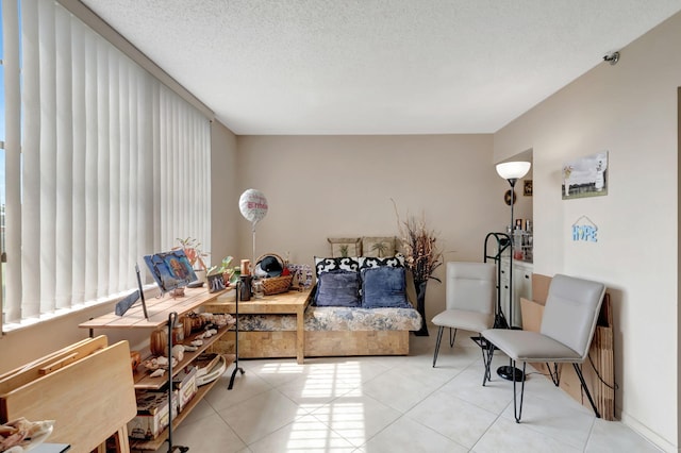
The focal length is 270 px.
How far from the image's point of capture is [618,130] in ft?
6.09

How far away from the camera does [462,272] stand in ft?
9.37

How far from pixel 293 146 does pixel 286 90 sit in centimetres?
129

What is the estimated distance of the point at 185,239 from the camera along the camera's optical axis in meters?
2.52

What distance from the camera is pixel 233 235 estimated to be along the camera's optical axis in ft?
11.8

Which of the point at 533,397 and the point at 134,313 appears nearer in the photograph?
the point at 134,313

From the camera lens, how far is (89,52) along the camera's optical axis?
5.20ft

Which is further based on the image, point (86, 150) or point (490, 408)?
point (490, 408)

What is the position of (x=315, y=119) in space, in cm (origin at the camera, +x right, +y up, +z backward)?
(-29, 122, -307)

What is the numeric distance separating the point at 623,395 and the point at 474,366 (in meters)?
1.00

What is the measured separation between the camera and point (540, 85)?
91.2 inches

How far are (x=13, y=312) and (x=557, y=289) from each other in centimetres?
332

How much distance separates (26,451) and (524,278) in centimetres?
365

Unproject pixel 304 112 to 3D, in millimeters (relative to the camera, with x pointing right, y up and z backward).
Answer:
(-380, 1219, -2861)

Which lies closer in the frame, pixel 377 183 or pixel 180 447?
pixel 180 447

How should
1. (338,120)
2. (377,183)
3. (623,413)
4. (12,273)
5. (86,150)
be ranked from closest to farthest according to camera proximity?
(12,273) → (86,150) → (623,413) → (338,120) → (377,183)

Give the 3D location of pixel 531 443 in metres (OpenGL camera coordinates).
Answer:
(1.18, -1.34, -1.65)

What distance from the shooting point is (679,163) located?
153cm

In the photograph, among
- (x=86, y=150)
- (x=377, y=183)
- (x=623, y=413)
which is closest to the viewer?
(x=86, y=150)

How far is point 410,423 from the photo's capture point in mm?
1824

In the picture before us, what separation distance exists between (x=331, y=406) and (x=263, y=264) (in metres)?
1.63

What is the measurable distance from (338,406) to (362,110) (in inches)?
106

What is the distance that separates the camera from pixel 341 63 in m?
1.96
